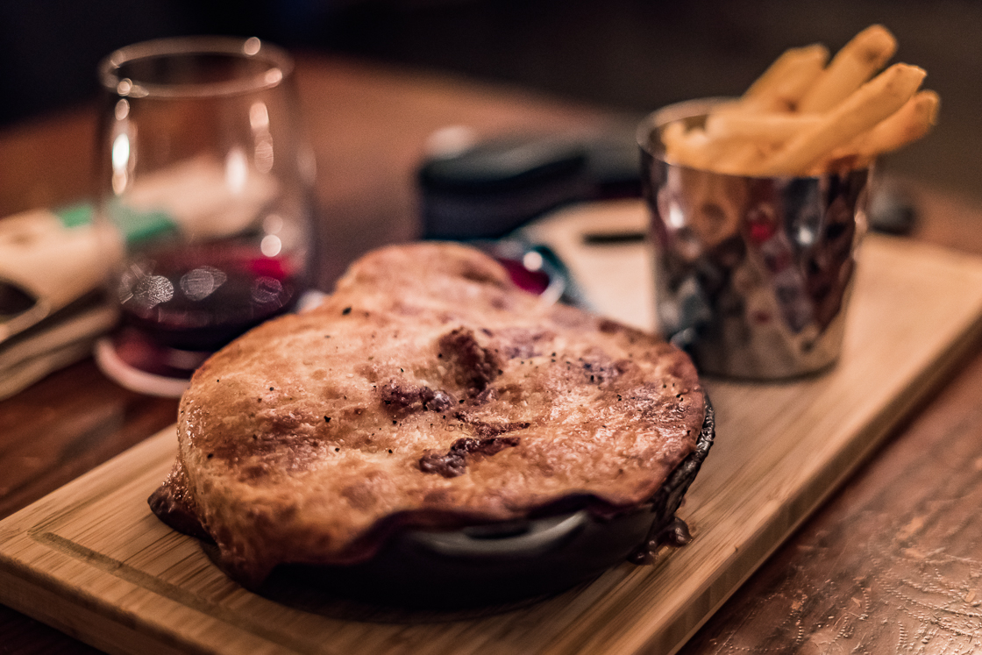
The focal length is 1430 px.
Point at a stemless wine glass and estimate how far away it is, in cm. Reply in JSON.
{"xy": [199, 199], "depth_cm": 60.7}
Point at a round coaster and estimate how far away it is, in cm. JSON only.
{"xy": [146, 365], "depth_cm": 54.2}
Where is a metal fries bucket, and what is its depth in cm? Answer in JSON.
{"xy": [750, 260], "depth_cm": 51.4}
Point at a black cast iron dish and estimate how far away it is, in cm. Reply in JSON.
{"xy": [499, 554], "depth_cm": 38.6}
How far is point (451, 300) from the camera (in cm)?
48.6
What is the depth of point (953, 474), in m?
0.478
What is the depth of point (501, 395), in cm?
43.5
